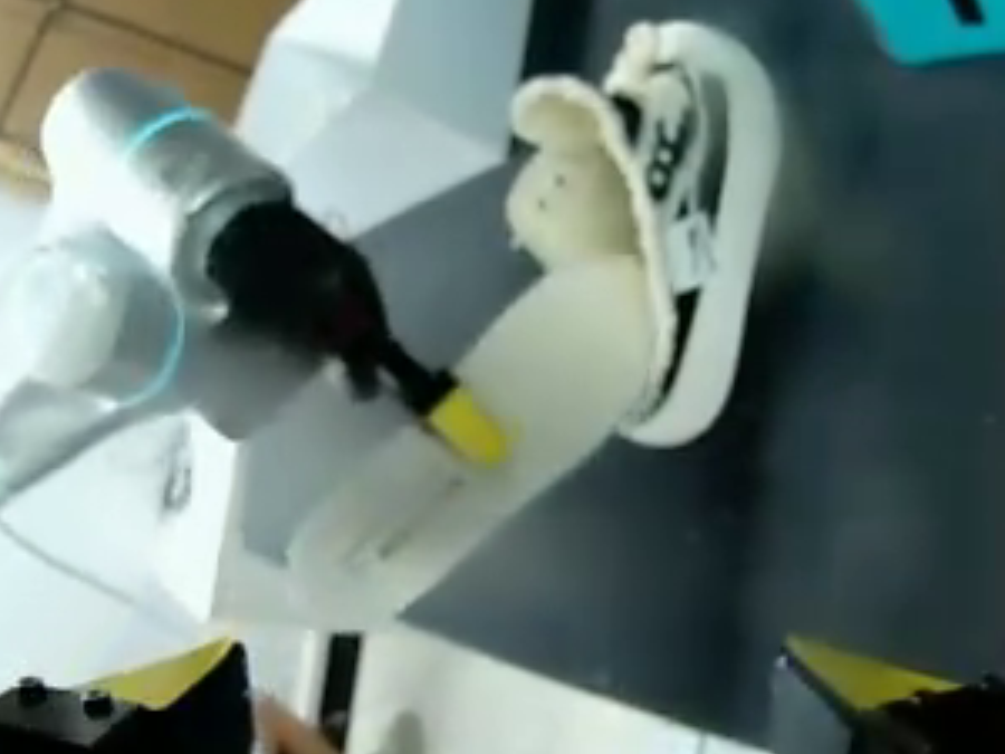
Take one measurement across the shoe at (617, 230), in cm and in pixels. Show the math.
True span ≈ 13.9 cm
Endpoints: (509, 223), (759, 240)
Span in the image = √((759 - 509)² + (240 - 223)²) = 251 px
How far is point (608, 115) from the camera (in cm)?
31.0
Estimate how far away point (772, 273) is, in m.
0.360
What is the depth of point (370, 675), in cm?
180.9
